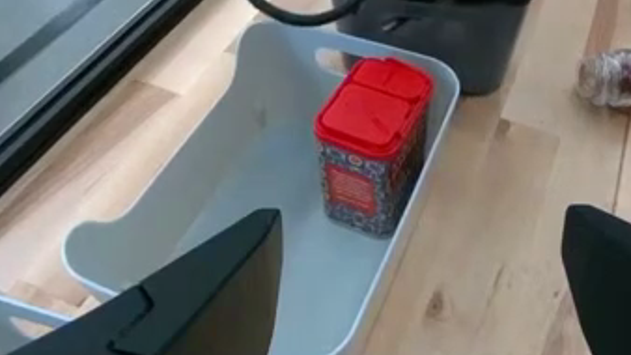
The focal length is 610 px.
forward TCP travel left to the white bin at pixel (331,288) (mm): 192
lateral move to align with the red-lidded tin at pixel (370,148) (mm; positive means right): -11
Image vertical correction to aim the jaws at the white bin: down
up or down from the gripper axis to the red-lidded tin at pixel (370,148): down
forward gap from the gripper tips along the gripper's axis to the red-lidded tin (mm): 184
